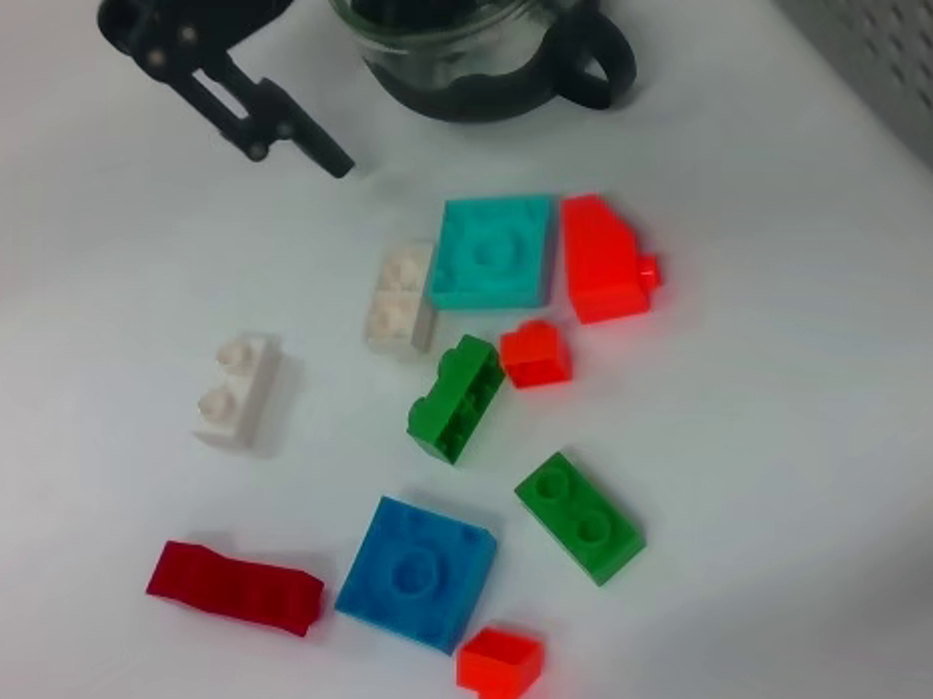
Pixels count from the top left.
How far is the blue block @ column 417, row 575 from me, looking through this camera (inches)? About 11.8 inches
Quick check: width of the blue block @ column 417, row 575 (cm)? About 3.3 centimeters
